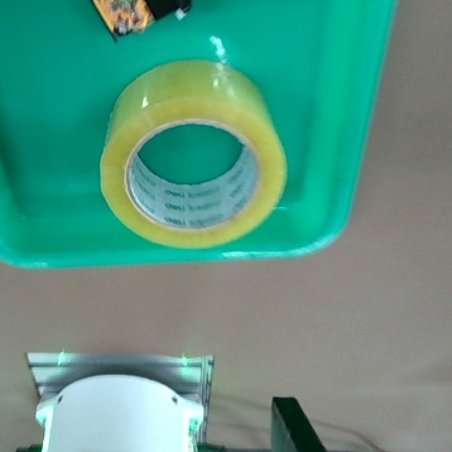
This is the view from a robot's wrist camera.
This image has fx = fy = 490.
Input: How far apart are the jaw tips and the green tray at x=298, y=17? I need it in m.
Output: 0.231
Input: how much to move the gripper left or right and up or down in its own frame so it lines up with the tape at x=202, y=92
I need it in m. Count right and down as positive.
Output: 0.033, -0.124
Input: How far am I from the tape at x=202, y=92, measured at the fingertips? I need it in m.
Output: 0.171
